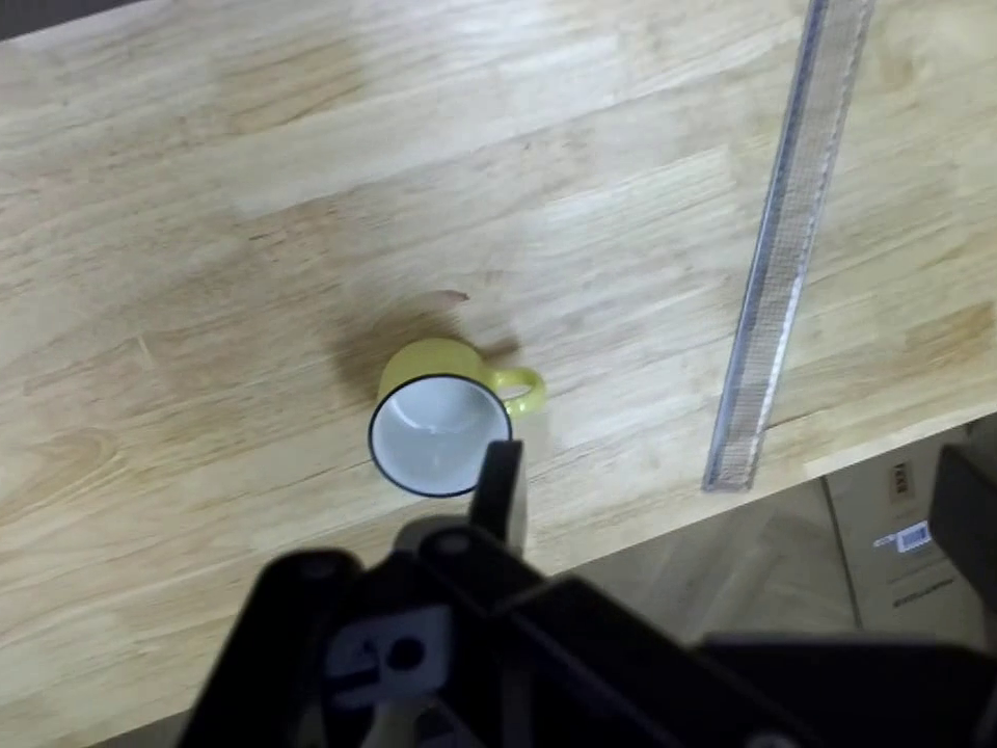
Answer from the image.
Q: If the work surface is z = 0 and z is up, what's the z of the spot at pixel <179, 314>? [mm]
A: 0
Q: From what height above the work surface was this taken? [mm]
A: 551
